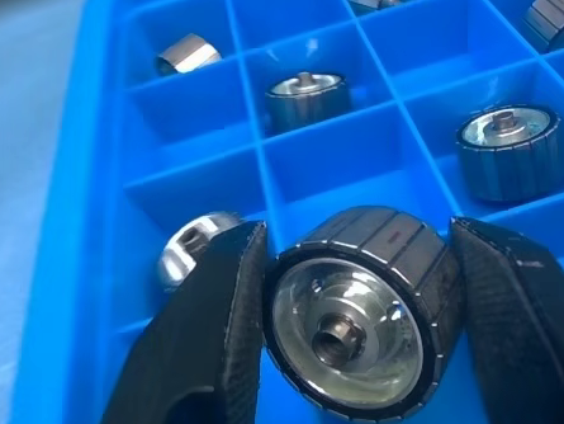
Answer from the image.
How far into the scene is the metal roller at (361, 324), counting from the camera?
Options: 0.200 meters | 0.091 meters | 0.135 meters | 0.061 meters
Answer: 0.091 meters
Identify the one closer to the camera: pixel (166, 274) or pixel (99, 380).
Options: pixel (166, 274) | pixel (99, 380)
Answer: pixel (99, 380)
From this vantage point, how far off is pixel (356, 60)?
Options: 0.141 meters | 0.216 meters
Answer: 0.216 meters
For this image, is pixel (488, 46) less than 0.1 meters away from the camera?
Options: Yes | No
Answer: No
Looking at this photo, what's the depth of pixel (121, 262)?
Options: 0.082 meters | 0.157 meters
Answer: 0.157 meters
